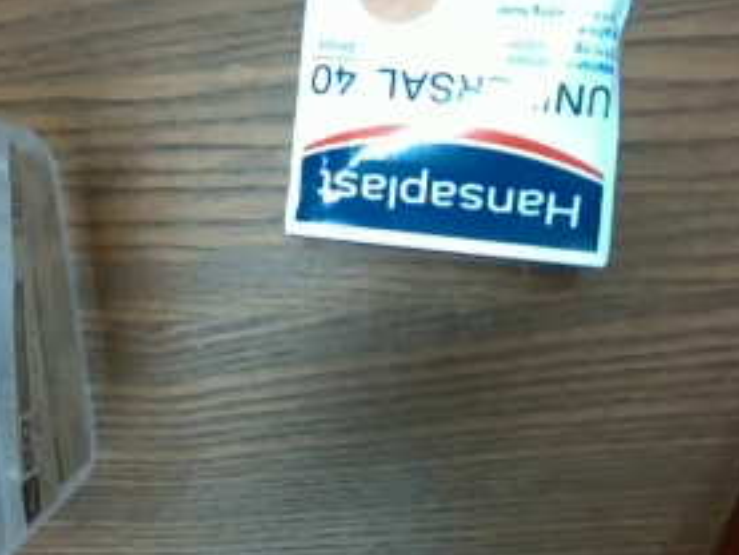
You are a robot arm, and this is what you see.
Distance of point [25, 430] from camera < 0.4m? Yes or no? yes
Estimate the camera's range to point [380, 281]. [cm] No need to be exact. Depth: 25cm.
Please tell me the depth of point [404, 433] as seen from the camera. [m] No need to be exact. Approximately 0.26m.
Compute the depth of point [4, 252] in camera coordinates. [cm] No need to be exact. That's 19cm.
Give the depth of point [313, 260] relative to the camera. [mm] It's 252mm away.
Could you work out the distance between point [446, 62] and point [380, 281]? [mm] The distance is about 71mm.
